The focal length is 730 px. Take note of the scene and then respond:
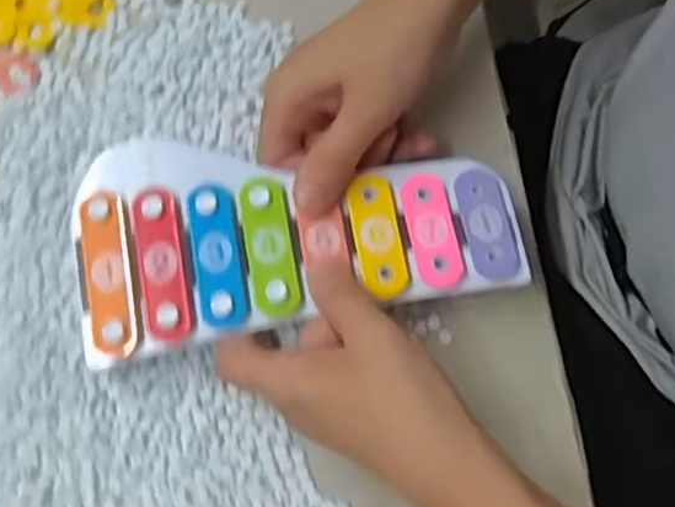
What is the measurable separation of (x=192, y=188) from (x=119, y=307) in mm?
70

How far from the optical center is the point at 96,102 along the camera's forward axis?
1.410ft

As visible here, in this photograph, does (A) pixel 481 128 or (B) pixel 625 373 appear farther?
(B) pixel 625 373

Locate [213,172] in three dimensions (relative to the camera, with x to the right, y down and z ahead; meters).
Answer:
(-0.066, -0.043, 0.390)

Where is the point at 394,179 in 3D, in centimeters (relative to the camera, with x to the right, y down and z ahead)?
(2.9, -3.9, 38.3)

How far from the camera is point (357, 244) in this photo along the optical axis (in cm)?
37.0

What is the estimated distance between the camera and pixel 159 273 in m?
0.373

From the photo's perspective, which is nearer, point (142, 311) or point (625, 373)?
point (142, 311)

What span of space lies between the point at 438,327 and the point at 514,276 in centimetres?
5.1

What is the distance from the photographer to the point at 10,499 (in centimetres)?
36.8

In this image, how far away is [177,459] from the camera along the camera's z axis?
380 mm

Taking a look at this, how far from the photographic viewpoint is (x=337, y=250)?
0.373 metres

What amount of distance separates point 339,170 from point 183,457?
16.8 centimetres

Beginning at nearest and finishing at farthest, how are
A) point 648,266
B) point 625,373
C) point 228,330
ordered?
point 228,330
point 648,266
point 625,373

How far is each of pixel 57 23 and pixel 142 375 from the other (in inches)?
8.61

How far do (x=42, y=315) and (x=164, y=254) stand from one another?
82 mm

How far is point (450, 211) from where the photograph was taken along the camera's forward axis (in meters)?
0.377

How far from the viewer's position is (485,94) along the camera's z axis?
43.1 centimetres

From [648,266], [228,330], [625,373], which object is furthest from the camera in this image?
[625,373]

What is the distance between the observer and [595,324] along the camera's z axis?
475 millimetres

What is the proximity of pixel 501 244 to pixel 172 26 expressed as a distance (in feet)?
0.774

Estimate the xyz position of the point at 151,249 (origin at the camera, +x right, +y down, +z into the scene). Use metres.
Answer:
(-0.095, -0.002, 0.374)

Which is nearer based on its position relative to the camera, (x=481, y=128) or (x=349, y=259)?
(x=349, y=259)
